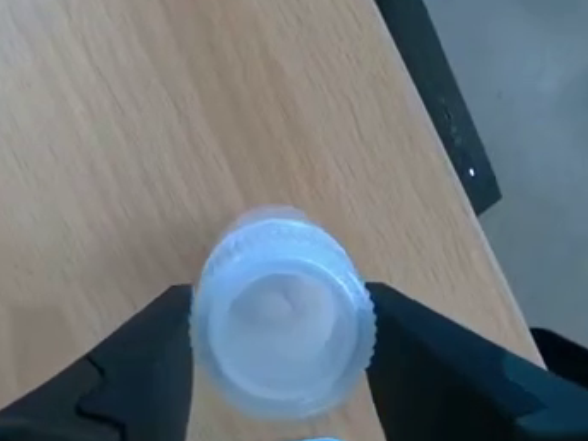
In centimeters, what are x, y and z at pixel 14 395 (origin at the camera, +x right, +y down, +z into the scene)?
(-7.8, 4.9, 14.7)

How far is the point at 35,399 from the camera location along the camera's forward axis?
6.1 cm

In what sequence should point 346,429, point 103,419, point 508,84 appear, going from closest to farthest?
point 103,419, point 346,429, point 508,84

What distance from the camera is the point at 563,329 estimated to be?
1293 millimetres

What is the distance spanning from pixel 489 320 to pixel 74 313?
0.117 meters

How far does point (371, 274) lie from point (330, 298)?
6.7 cm

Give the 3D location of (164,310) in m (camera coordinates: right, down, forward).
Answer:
(-0.021, 0.015, 0.090)

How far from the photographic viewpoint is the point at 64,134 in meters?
0.142

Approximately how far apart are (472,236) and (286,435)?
0.252ft

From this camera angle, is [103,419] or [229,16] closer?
[103,419]

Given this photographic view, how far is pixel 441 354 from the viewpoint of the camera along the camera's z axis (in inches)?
3.04

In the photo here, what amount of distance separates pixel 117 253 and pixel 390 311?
84 millimetres

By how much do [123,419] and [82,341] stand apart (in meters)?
0.100

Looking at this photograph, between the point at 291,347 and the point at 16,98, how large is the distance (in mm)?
101

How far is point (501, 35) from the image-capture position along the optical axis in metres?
1.207

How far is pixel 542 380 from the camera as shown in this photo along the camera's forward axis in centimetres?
7.1

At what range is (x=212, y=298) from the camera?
0.092 m

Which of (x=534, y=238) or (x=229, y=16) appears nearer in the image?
(x=229, y=16)

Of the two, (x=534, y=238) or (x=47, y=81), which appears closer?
(x=47, y=81)

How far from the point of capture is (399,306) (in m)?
0.096

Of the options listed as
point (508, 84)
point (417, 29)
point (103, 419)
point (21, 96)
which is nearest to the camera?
point (103, 419)

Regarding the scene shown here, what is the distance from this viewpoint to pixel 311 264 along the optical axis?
9.2 cm

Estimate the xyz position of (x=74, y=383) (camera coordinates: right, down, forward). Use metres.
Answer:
(-0.026, 0.020, 0.064)
